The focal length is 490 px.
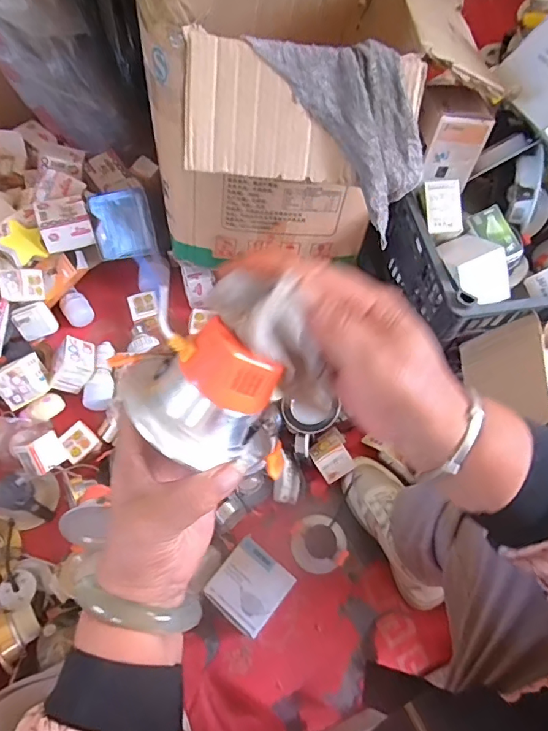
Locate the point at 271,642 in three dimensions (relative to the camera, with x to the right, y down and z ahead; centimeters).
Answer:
(-0.4, 41.3, 72.9)

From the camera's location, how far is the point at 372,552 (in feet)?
2.597

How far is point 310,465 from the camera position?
2.670 feet

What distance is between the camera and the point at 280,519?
2.641 feet

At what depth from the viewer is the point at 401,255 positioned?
2.728 ft

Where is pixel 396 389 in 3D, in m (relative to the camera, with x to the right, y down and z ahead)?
(0.063, 0.012, 0.251)

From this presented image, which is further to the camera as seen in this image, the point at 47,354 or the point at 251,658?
the point at 47,354

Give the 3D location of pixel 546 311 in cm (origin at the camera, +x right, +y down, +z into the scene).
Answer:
(40.3, -7.9, 72.3)

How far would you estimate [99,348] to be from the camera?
0.887 meters

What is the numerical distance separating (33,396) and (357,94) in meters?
0.676

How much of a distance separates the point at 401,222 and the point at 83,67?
2.087 ft

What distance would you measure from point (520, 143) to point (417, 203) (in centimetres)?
20.0

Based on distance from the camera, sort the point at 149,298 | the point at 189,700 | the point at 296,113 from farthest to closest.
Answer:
the point at 149,298 → the point at 189,700 → the point at 296,113

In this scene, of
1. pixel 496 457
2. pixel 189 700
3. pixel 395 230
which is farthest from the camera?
pixel 395 230

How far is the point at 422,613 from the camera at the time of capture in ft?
2.477

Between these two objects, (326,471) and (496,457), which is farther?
(326,471)

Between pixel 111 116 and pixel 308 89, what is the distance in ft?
1.867

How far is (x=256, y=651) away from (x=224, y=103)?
2.467ft

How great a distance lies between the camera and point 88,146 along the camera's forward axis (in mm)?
1052

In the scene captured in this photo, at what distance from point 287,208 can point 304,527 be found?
501mm

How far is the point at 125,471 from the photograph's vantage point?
28.3 centimetres

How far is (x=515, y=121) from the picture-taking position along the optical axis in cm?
77.4
